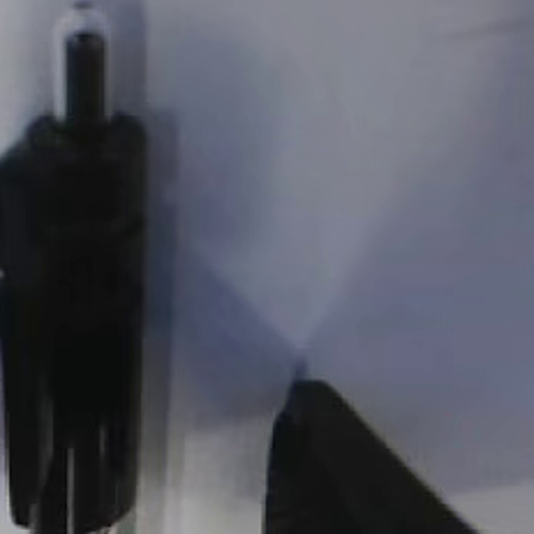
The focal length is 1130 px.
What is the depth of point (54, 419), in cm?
11.4
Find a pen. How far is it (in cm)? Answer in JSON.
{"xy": [61, 209], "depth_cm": 10.4}
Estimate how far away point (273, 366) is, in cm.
11.9
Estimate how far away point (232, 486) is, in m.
0.126
